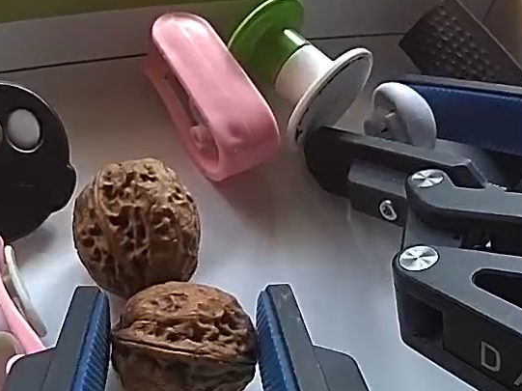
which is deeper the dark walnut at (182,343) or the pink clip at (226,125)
The pink clip
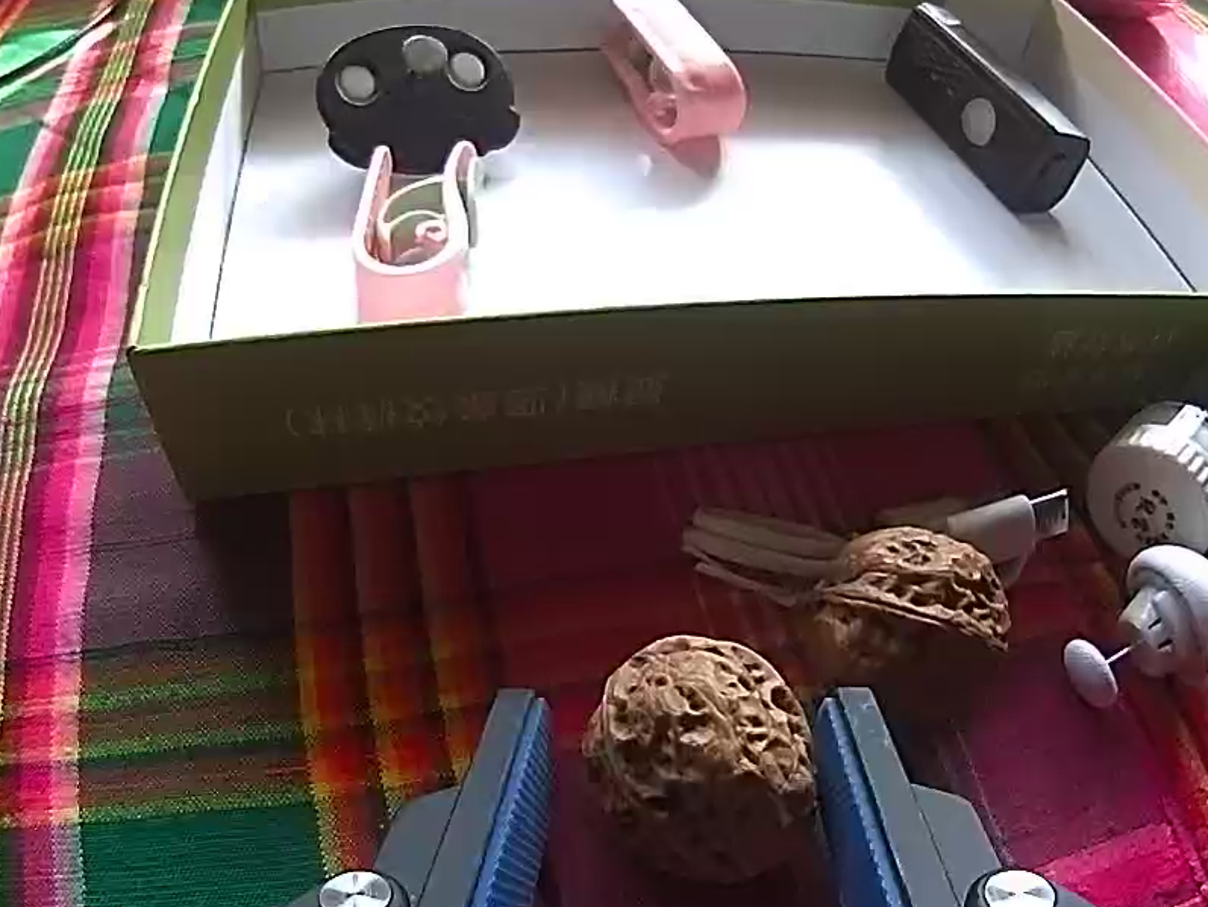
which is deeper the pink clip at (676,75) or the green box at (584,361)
The pink clip
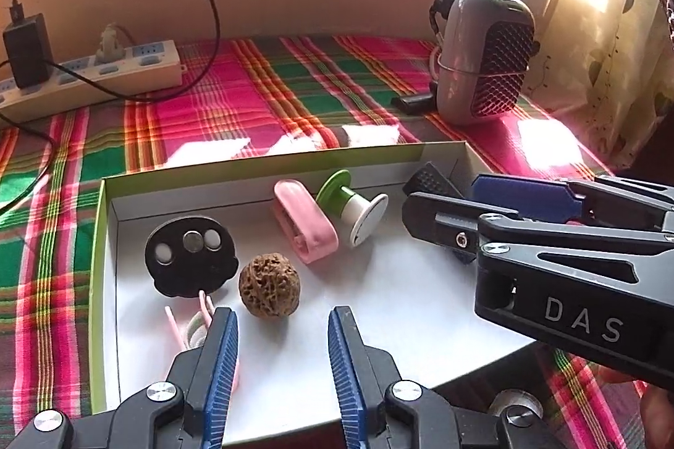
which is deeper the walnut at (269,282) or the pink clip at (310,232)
The pink clip
